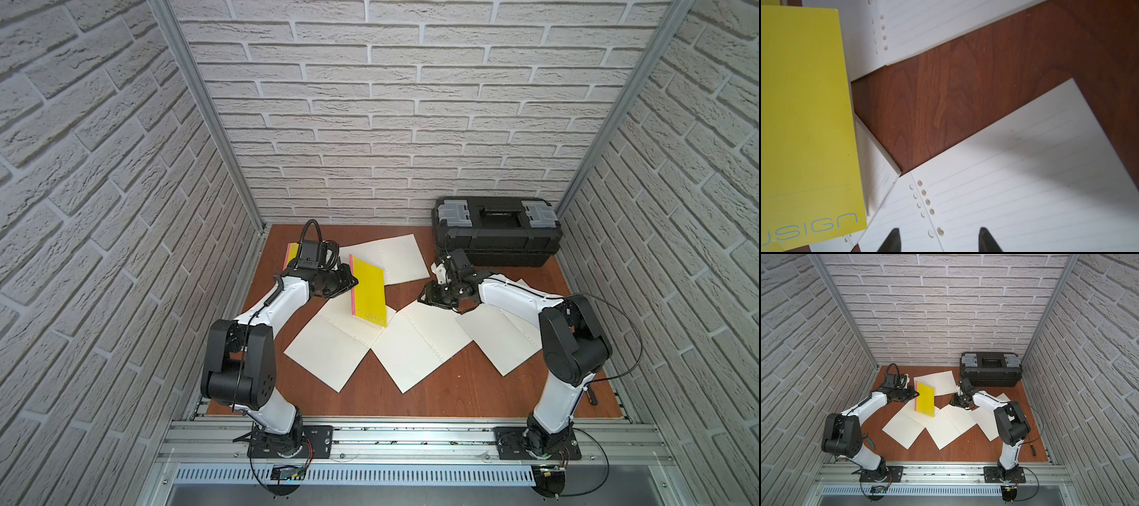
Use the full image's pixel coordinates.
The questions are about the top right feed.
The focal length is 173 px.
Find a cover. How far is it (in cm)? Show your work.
Pixel: (774, 109)
Endpoints: (784, 6), (784, 250)
Apparent size = 250 - 6 = 244 px
Actual size ~ 22.1 cm
Depth = focal length * actual size / apparent size = 173 * 22.1 / 244 = 15.7 cm
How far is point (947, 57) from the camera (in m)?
0.14
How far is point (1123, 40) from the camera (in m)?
0.09
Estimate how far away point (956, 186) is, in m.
0.15
